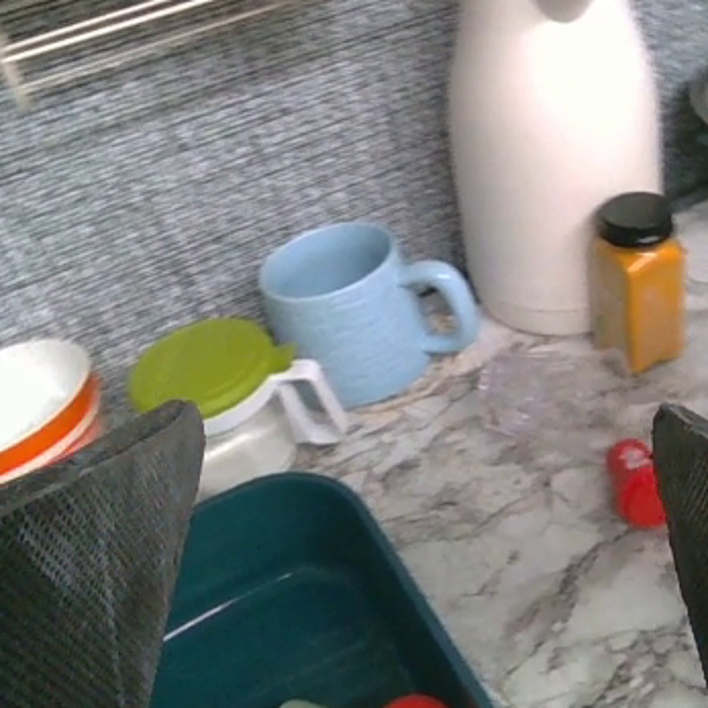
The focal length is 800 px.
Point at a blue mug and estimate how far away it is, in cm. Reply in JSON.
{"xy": [331, 315], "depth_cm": 47.0}
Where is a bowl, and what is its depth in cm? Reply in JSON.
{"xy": [17, 407], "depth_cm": 50.7}
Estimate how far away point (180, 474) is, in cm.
14.1
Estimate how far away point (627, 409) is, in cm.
48.0
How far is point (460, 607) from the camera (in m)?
0.392
